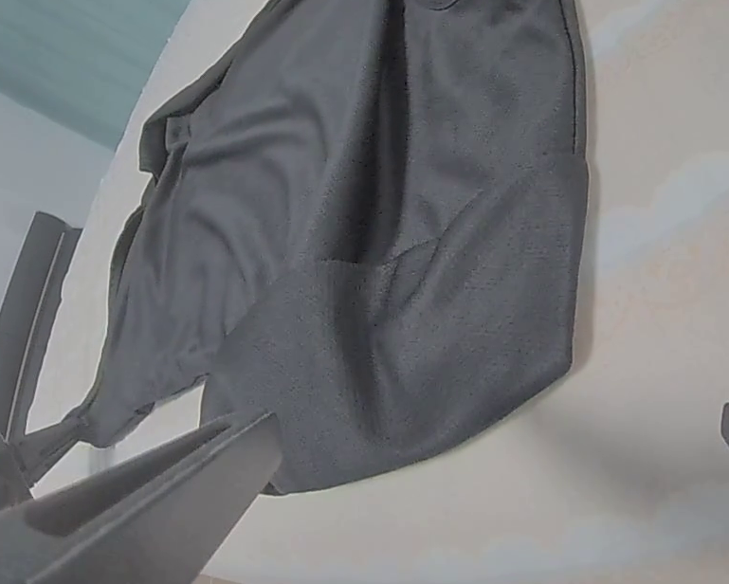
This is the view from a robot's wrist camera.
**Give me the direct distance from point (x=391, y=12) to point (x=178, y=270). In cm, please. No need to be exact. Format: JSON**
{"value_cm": 26}

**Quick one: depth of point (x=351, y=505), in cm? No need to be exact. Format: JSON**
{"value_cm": 19}

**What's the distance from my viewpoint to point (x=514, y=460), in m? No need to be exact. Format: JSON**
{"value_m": 0.14}

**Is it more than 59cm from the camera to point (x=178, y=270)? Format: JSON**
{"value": false}

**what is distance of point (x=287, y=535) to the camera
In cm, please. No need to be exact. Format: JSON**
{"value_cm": 22}

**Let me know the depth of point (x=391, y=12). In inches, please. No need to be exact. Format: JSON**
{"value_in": 10}

